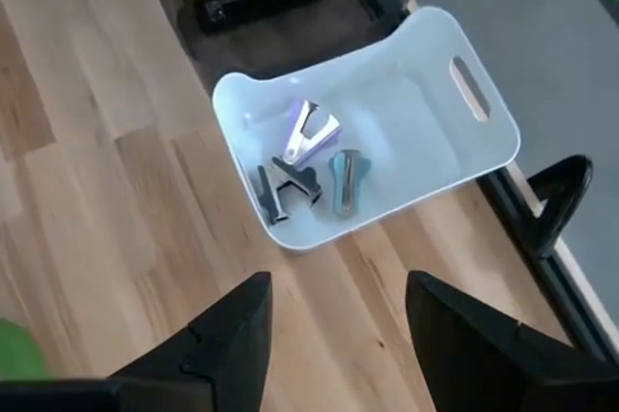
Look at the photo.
From the viewpoint of this photo, the white bin near (451, 131) is 36.6 cm away.
The lateral offset of the white bin near (451, 131) from the gripper fingertips is 11.8 cm to the right.
